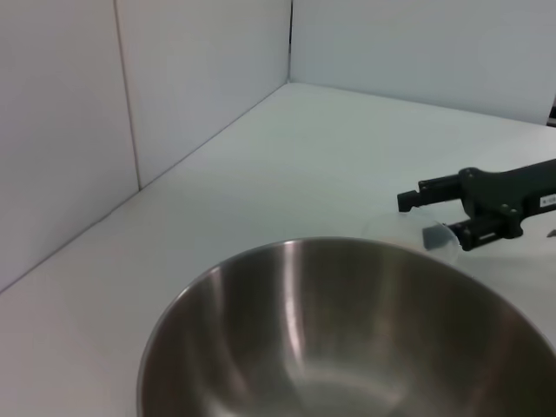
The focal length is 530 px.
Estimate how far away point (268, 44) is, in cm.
77.7
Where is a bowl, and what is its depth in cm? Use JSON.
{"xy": [347, 348], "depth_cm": 38.5}
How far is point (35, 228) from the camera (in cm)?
46.1
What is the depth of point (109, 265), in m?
0.48
